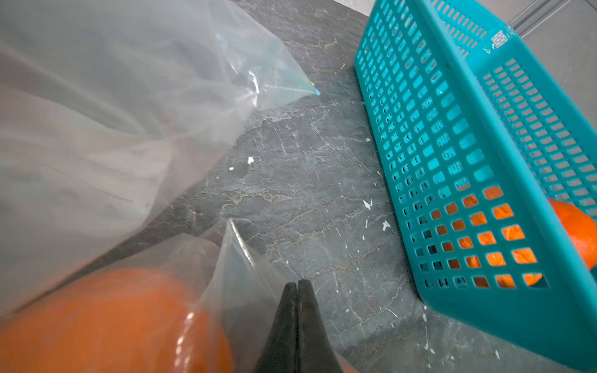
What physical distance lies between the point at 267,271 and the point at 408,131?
0.15m

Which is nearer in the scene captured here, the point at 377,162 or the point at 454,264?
the point at 454,264

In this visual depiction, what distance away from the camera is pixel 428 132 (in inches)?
6.16

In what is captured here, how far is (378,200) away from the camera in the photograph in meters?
0.20

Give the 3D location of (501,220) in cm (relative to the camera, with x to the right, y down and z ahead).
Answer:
(10.7, 2.1, 11.0)

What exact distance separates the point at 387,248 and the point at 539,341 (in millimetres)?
90

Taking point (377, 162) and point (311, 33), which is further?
point (311, 33)

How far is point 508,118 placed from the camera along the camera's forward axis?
0.929 ft

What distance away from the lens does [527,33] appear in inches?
19.63

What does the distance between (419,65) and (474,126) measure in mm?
69

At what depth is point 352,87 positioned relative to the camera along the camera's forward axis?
25.9 centimetres

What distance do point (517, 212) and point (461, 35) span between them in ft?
1.01

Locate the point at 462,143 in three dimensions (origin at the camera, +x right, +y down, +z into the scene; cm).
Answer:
(10.3, -2.0, 13.1)

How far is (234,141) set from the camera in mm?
161

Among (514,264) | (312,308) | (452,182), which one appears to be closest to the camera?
(312,308)

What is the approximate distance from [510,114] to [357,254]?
0.30 metres

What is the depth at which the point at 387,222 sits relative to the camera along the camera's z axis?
191 mm

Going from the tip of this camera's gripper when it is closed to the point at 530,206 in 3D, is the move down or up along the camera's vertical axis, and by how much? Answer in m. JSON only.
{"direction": "up", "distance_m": 0.038}

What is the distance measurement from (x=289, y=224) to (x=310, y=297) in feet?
0.23

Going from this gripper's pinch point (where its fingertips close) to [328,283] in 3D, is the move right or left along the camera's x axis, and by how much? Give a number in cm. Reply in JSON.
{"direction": "right", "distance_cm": 2.1}

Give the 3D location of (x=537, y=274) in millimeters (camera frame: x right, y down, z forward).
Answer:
(111, 42, 97)

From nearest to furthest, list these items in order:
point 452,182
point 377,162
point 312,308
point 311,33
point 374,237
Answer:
point 312,308
point 452,182
point 374,237
point 377,162
point 311,33

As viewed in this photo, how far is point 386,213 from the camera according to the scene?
0.638 ft

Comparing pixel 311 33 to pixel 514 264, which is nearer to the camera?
pixel 514 264

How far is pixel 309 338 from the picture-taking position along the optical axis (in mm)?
64

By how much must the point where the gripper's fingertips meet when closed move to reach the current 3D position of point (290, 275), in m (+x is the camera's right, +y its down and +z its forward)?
(-0.005, 0.010, 0.042)

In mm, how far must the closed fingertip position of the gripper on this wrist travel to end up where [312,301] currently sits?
17
